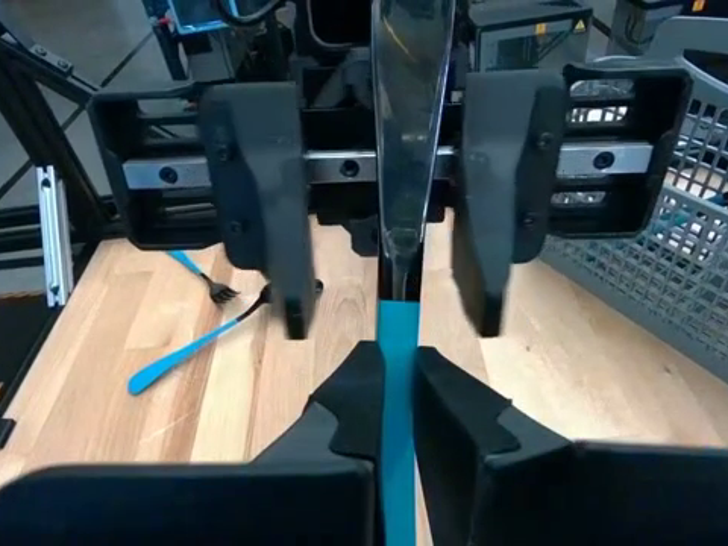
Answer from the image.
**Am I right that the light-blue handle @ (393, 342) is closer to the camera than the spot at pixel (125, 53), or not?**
Yes.

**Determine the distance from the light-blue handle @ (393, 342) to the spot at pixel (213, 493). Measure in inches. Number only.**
2.7

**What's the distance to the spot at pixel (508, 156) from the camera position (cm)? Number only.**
12.8

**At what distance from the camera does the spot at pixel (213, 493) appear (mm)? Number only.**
35

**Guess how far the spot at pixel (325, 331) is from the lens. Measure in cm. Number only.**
44.7

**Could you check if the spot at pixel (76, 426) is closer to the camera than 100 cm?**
Yes.

